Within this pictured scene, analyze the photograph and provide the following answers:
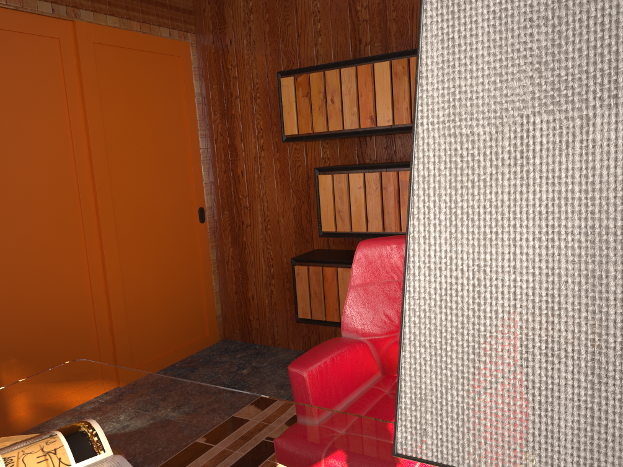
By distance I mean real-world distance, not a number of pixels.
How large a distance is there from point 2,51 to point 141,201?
1.07 m

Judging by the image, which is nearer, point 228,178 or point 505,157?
point 505,157

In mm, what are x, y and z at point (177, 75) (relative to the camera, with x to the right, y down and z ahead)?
(-870, -1025, 3575)

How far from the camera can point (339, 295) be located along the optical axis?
120 inches

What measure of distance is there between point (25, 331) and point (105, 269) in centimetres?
53

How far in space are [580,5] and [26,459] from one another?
1.31 meters

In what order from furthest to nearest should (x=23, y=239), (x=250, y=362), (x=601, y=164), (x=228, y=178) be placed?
(x=228, y=178) → (x=250, y=362) → (x=23, y=239) → (x=601, y=164)

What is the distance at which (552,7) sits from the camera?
26 cm

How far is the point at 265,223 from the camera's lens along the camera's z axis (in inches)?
143

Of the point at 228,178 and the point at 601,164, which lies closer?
the point at 601,164

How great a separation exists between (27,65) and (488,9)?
298cm

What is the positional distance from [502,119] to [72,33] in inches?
125

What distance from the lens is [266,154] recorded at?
3.54 metres

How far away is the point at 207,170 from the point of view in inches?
150

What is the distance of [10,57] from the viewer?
2.67 meters

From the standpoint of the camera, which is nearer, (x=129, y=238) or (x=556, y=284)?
(x=556, y=284)

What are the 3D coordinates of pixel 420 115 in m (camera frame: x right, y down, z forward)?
(0.06, -0.06, 0.30)

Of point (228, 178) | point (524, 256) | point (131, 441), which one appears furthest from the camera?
point (228, 178)

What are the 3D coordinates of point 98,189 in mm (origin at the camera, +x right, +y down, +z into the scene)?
(-1182, -246, 3059)

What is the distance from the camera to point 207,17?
3613 mm

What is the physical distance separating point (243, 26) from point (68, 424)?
2.75 meters

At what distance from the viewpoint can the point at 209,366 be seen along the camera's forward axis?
3.47 metres

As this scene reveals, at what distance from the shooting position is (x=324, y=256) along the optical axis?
10.4 feet
